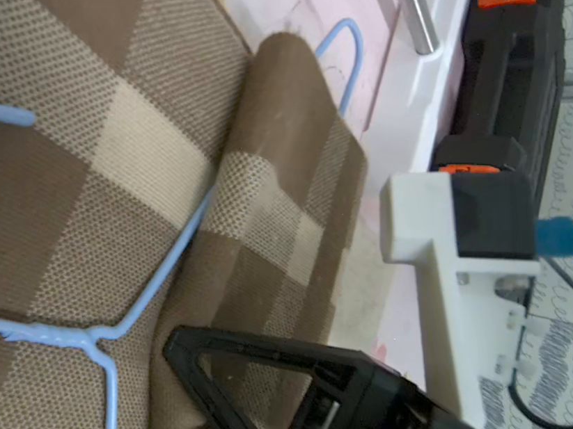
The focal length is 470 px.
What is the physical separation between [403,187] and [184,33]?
10.0 centimetres

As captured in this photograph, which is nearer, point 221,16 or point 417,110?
point 221,16

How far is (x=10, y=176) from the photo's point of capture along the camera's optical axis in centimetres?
11.9

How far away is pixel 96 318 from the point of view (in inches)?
6.10

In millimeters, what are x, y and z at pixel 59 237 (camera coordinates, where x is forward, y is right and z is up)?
(136, -72, -7)

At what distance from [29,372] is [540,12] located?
643mm

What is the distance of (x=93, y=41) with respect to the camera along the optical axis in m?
0.141

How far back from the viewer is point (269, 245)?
0.753 ft

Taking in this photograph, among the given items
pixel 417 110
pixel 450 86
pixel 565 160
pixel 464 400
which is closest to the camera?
pixel 464 400

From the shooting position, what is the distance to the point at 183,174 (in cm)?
18.8

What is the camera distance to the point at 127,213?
161 mm

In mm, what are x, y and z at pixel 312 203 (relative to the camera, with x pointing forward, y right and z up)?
(267, 11, 6)

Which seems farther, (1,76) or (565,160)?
(565,160)

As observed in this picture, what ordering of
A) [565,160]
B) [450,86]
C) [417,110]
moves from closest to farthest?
[417,110], [450,86], [565,160]

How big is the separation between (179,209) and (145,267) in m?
0.028

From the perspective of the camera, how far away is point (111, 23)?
14.7 centimetres

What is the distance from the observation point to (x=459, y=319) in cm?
18.3

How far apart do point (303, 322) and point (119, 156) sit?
0.158 metres

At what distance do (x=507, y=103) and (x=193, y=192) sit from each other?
1.709ft

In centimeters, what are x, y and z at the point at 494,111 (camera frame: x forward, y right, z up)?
(59.2, 21.1, 10.5)

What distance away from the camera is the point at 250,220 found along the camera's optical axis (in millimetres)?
211

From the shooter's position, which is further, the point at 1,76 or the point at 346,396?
the point at 346,396

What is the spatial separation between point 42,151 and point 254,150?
100 mm
